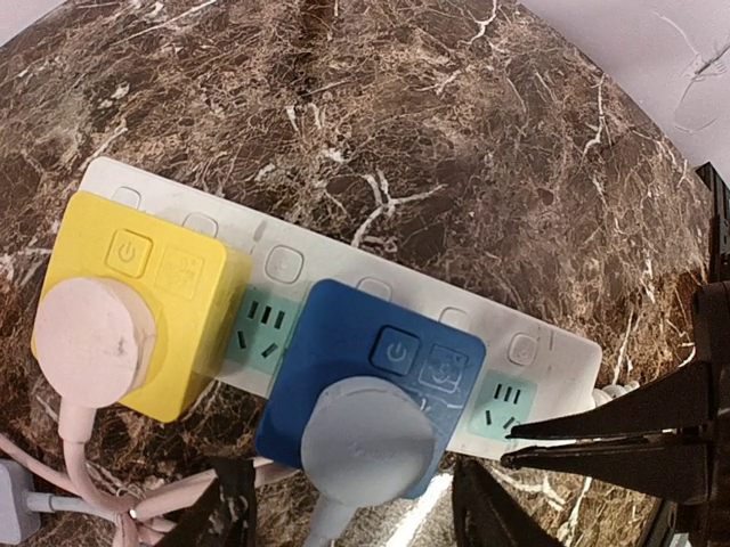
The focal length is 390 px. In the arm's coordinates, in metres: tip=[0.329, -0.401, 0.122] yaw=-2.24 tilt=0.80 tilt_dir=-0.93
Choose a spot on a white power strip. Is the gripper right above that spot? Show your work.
White power strip: pixel (538, 375)
Where the gripper would land: (364, 482)
Error right in the image ≈ 0.113 m
Error up in the image ≈ 0.032 m
Image right, in the arm's axes = (cos(yaw), sin(yaw)) = (cos(-2.24), sin(-2.24)) = (-0.620, -0.784)
Image up, in the arm's axes = (-sin(yaw), cos(yaw)) = (0.784, -0.620)
Move = error right × image right + error up × image up = 0.113 × (-0.620, -0.784) + 0.032 × (0.784, -0.620) = (-0.045, -0.108) m
Goal = tip + move = (0.329, -0.401) + (-0.045, -0.108) = (0.284, -0.509) m
Length of the move = √((-0.045)² + (-0.108)²) = 0.117 m
Lined up (within 0.02 m)? 0.117 ≥ 0.02, so no
